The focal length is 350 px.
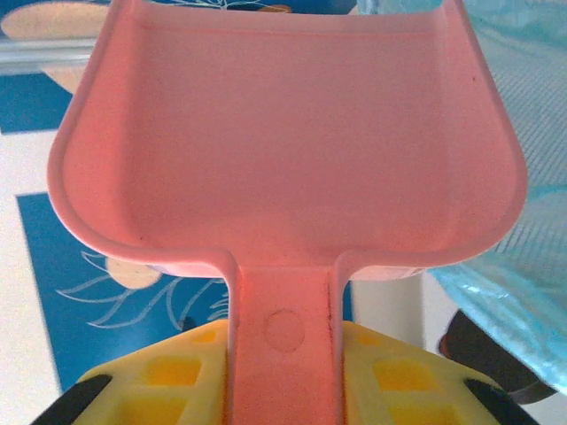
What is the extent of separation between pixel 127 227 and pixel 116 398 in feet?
0.225

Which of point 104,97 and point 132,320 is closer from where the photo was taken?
point 104,97

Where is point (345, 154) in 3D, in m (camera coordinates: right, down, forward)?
(0.025, -0.022, 0.135)

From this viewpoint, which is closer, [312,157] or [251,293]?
[251,293]

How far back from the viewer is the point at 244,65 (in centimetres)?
14.5

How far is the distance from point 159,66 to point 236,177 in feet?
0.190

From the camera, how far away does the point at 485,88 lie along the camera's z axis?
0.120 metres

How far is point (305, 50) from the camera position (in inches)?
5.86

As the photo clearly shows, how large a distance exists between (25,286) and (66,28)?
46.4cm

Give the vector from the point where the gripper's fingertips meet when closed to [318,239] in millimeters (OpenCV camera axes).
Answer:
(12, -24, 29)

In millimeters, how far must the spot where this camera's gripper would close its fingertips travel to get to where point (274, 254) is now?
33

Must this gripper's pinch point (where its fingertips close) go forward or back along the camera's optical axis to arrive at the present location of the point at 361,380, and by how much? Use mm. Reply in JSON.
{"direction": "back", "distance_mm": 26}

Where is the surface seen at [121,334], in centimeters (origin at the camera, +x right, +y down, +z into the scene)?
(-31.8, 24.2, 68.8)

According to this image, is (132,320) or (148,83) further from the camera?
(132,320)

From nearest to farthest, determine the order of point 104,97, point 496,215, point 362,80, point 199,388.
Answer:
point 199,388 → point 496,215 → point 104,97 → point 362,80

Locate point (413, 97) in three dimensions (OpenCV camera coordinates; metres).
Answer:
(0.055, -0.048, 0.145)

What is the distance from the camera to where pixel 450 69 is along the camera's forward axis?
14.5cm

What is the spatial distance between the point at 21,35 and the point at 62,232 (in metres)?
0.332

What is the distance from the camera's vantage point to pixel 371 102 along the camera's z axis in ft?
0.470

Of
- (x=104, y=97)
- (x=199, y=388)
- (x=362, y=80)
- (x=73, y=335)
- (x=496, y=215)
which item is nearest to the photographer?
(x=199, y=388)

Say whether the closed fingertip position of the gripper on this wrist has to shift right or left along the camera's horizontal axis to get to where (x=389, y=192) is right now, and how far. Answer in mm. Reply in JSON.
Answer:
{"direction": "right", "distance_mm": 39}

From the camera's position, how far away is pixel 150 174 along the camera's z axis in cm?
12.8

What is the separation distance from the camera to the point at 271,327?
0.079 metres

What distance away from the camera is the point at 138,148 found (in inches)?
5.13

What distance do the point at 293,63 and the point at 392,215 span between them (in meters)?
0.076

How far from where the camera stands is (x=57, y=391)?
2.228 feet
